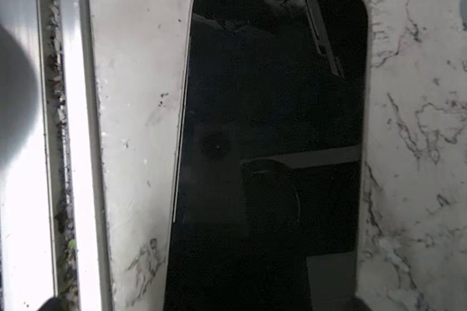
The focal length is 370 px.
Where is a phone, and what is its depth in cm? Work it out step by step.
Position in the image: (264, 222)
Endpoints: (175, 184), (358, 200)
Size in the image = √((358 - 175)² + (200 - 184)²) = 184 px
True size ≈ 7.1 cm
Distance from the camera = focal length × true size / size in the image = 370 × 7.1 / 184 = 14.3 cm
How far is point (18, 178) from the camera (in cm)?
14.9
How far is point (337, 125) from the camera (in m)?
0.146
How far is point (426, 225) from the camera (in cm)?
14.6
